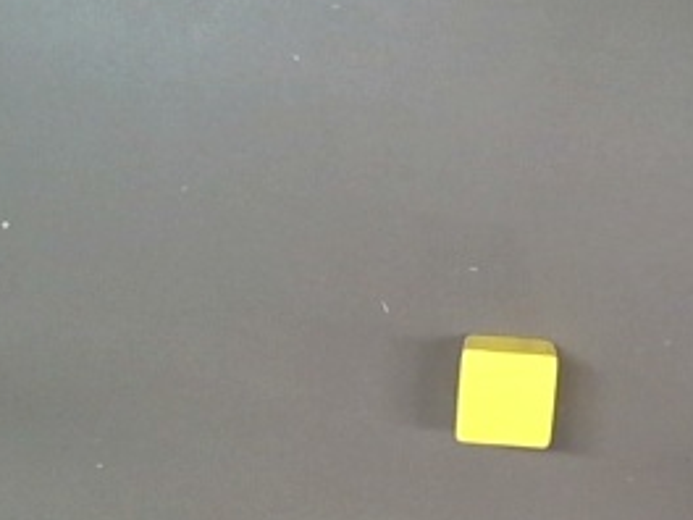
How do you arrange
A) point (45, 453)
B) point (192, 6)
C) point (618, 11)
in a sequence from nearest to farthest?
point (618, 11) < point (192, 6) < point (45, 453)

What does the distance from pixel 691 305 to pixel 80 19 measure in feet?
1.206

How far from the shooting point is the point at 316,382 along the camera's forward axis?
58.3 cm

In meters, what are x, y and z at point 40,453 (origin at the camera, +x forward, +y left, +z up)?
(0.618, 0.176, -0.114)

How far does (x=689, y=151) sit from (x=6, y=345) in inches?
15.76

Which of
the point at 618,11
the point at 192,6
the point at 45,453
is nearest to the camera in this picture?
the point at 618,11

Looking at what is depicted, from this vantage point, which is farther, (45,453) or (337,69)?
(45,453)

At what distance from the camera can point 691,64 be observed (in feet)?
1.729

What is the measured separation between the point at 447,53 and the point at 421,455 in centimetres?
22.4

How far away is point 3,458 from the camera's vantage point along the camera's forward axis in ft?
2.042

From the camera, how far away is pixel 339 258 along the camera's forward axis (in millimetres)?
574

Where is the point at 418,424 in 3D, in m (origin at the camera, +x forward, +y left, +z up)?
(0.575, -0.042, -0.094)

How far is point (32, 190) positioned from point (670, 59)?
35.8 cm

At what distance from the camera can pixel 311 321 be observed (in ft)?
1.904

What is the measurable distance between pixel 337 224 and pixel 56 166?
0.160 metres

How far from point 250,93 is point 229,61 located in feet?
0.065

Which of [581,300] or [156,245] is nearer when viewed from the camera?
[581,300]

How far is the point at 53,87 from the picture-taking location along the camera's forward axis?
59.3 cm

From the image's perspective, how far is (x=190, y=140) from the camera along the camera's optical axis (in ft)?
1.910

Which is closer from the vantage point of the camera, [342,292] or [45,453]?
[342,292]

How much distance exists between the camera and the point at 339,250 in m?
0.573

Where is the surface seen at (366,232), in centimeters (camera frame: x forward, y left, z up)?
(56.9, -1.2, 1.5)

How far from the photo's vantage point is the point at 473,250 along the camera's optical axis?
559 millimetres
